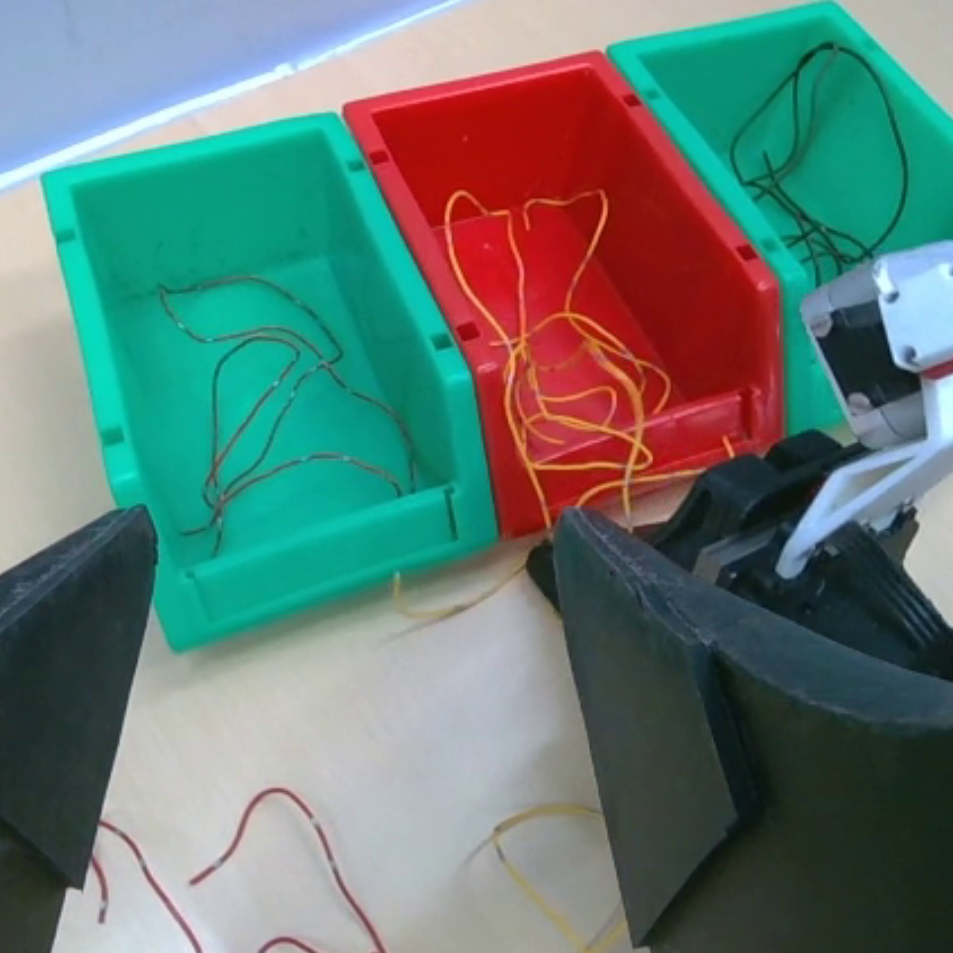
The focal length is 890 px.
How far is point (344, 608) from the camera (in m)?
0.332
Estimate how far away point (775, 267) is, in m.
0.317
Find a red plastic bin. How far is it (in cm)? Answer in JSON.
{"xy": [676, 281], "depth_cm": 35.8}
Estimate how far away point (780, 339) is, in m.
0.317
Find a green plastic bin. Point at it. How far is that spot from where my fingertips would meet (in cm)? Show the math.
Where the fingertips would meet: at (353, 524), depth: about 14.9 cm
Green plastic bin: at (274, 202), depth: about 36.5 cm
Forward = object depth - fingertip depth = 36.5 - 14.9 = 21.6 cm
Right of the fingertips: about -4.1 cm
Down from the fingertips: about -11.0 cm
Straight-line distance = sqrt(forward^2 + right^2 + down^2) = sqrt(21.6^2 + (-4.1)^2 + (-11.0)^2) = 24.6 cm
